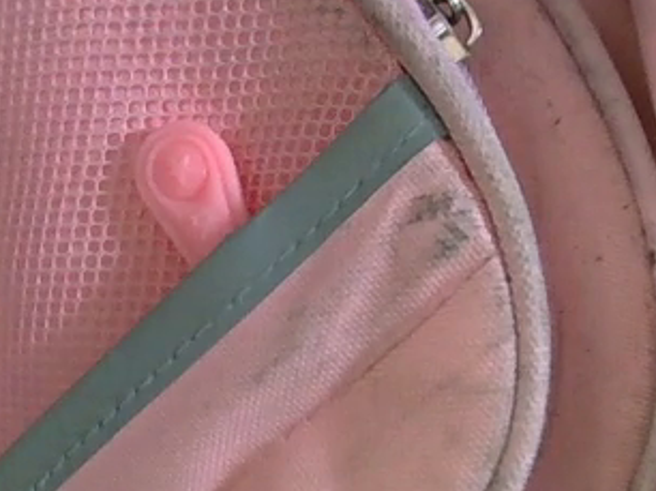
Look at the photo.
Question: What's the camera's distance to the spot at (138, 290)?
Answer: Roughly 120 mm.

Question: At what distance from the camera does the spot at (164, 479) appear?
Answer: About 117 mm from the camera.

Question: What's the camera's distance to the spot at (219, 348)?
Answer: That's 113 mm.

